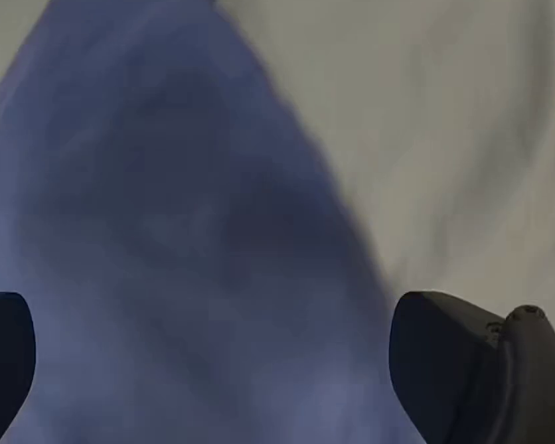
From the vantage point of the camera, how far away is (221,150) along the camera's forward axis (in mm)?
164

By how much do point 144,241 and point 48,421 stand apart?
9.8 centimetres

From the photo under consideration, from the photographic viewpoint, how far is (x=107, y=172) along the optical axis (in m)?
0.164

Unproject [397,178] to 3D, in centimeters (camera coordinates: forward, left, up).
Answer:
(15.6, -5.1, 1.6)

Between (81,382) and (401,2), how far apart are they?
0.246m

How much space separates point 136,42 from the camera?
7.12 inches

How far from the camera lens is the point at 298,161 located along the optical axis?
0.161m

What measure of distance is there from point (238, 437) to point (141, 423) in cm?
3.9

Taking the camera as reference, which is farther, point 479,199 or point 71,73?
point 71,73

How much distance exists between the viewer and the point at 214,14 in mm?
184

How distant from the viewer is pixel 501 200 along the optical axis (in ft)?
0.493

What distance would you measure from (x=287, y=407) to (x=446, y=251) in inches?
3.38

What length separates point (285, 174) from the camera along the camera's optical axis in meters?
0.160

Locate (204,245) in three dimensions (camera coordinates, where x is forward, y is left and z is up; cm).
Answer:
(15.4, 3.0, -1.0)

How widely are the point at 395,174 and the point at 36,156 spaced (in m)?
0.177

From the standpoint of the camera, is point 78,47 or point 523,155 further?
point 78,47

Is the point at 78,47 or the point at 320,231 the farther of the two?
the point at 78,47

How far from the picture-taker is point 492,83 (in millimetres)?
163

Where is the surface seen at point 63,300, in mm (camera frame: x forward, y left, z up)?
(152, 94, -40)

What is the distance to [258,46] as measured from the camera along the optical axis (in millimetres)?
178

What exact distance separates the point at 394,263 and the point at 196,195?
3.41 inches
